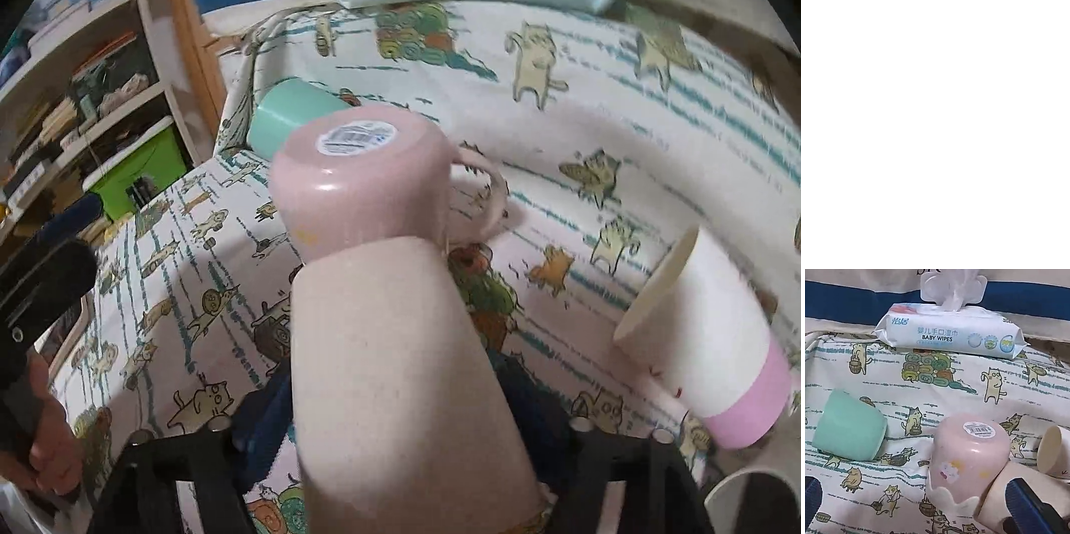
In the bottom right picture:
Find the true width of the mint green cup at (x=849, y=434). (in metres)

Approximately 0.089 metres.

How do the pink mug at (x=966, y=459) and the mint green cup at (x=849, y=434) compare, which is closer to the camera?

Going with the pink mug.

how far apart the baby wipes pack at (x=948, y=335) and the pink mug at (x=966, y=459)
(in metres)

approx 0.167 metres

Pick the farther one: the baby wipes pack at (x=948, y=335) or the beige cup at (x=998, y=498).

It's the baby wipes pack.

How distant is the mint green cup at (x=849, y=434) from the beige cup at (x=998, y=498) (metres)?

Looks like 0.194 metres.

